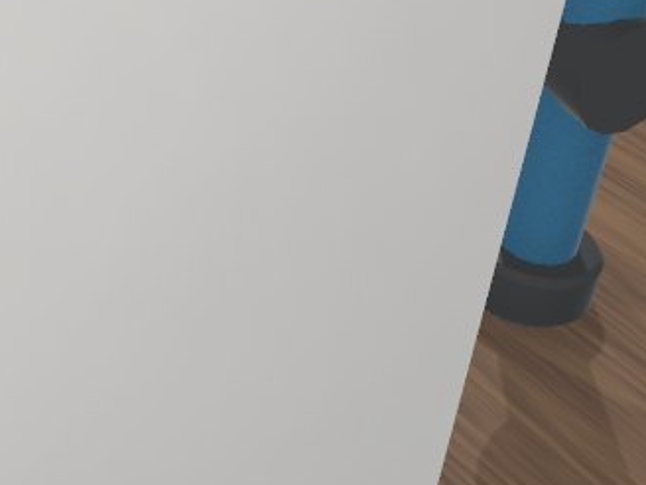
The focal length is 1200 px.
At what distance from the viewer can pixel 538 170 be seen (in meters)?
0.651

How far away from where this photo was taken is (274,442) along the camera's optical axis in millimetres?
406

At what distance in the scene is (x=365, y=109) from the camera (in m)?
0.347

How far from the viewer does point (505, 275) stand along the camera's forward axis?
2.207ft

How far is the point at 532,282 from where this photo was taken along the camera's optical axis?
66.9 centimetres

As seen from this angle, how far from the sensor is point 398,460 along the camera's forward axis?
19.12 inches

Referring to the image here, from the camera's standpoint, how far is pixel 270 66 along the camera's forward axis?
1.009 ft

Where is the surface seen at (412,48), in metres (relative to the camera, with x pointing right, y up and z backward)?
(0.026, 0.056, -0.348)

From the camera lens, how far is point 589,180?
0.652 metres

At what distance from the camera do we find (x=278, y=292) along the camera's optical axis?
362mm
